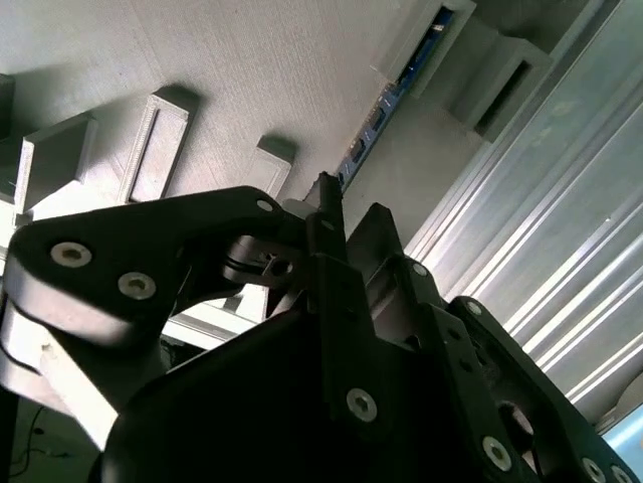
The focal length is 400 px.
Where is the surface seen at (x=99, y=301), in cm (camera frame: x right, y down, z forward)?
(-3.7, 1.1, 6.6)

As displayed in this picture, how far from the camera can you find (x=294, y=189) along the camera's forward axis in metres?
0.193

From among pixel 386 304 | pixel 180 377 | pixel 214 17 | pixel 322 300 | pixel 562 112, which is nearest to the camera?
pixel 180 377

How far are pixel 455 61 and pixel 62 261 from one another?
0.517ft

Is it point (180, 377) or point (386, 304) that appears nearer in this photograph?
point (180, 377)

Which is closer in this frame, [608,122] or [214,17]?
[214,17]

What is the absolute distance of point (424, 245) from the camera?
21.3cm

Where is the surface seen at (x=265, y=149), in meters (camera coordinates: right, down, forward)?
(-0.024, -0.039, 0.174)

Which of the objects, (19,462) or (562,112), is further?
(19,462)

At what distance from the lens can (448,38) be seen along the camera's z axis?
137 mm

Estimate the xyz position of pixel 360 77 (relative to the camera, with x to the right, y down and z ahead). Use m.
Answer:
(0.017, -0.067, 0.167)

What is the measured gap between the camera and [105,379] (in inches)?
2.59

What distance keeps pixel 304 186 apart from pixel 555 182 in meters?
0.123

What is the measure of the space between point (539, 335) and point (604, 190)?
97 millimetres

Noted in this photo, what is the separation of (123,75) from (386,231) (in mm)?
128

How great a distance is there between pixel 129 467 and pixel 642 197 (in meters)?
0.244

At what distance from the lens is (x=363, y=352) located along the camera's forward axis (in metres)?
0.078

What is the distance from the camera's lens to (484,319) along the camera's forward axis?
0.120 meters

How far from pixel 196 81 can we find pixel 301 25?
0.050m

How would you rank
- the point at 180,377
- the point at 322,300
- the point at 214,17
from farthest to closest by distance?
the point at 214,17 > the point at 322,300 > the point at 180,377

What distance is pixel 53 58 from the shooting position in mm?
164

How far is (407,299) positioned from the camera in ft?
0.359

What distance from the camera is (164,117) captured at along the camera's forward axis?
16.5 centimetres
